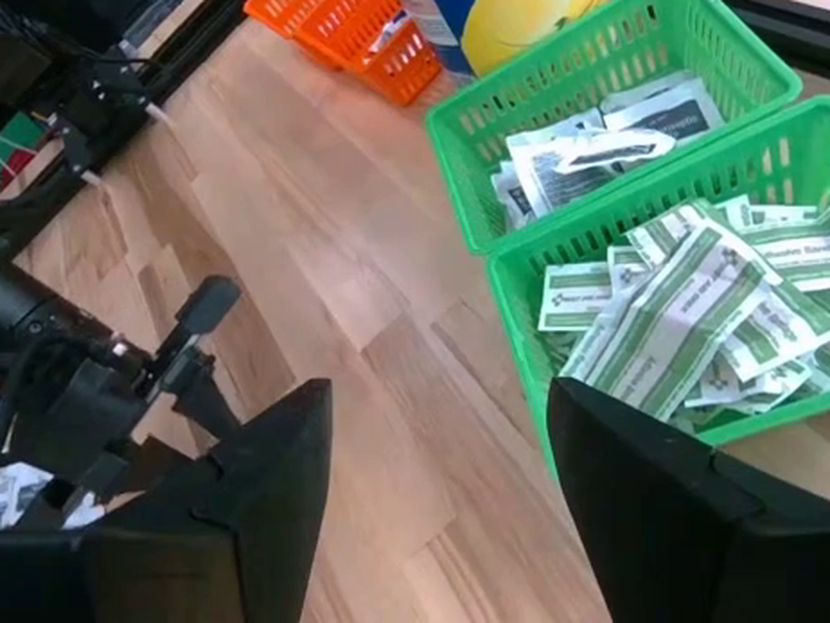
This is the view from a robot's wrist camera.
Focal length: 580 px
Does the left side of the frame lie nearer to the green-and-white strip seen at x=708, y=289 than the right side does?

no

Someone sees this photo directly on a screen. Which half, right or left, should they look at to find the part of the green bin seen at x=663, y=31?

right

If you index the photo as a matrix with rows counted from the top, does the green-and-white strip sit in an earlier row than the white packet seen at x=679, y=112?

no

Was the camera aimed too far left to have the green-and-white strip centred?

yes

